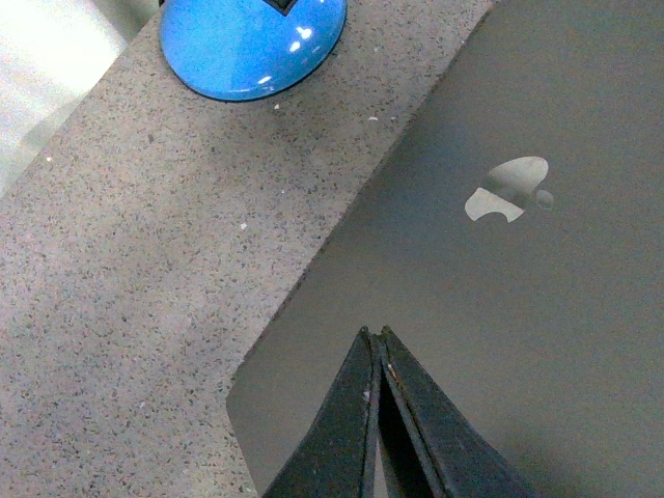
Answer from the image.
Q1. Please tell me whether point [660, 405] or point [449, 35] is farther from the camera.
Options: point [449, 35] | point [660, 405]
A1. point [449, 35]

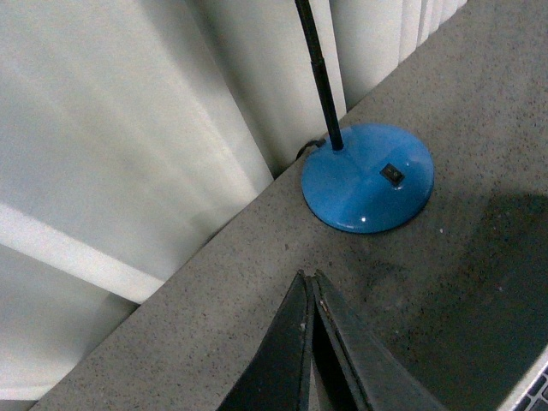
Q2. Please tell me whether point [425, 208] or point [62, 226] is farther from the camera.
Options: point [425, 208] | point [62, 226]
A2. point [425, 208]

